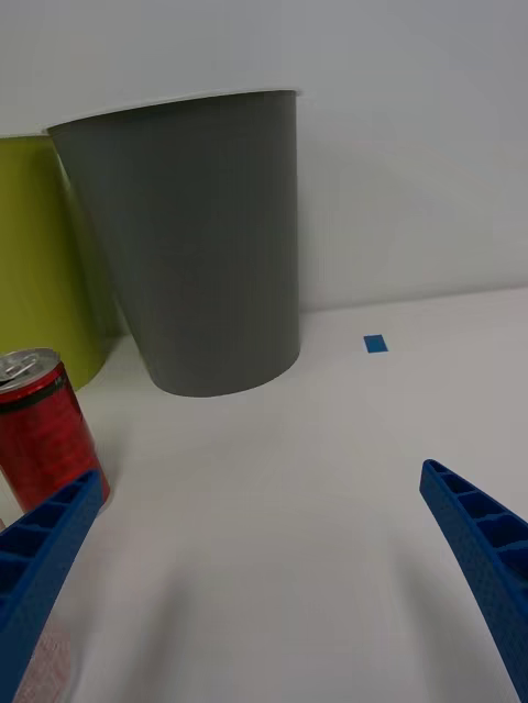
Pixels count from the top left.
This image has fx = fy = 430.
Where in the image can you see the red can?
(42, 434)

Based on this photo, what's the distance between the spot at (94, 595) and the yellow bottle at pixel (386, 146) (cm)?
not in the image

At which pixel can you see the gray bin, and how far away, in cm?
(198, 243), 31.4 cm

